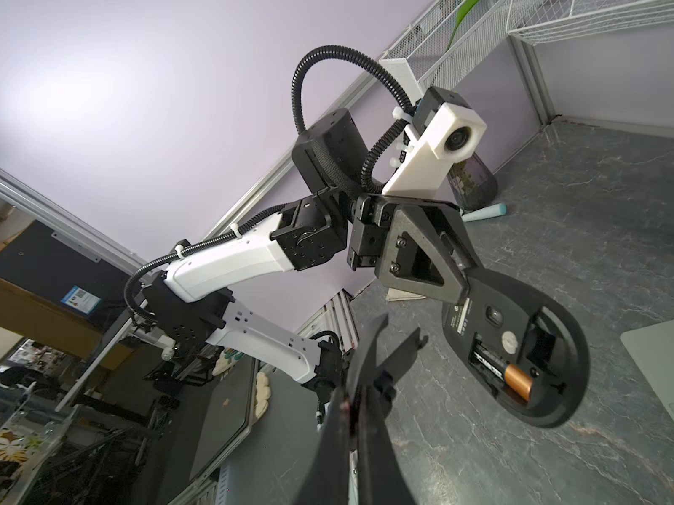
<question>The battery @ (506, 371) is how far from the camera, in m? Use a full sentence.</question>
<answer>The battery @ (506, 371) lies at roughly 0.14 meters from the camera.</answer>
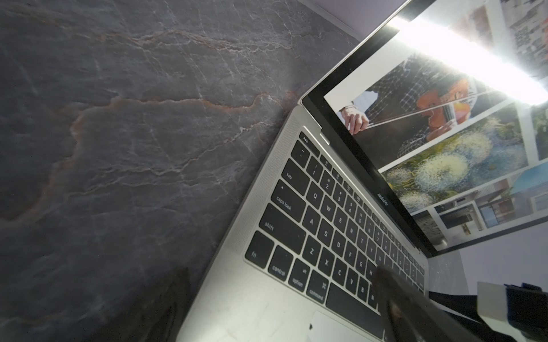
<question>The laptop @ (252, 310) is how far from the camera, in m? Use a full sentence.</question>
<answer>The laptop @ (252, 310) lies at roughly 0.11 meters from the camera.</answer>
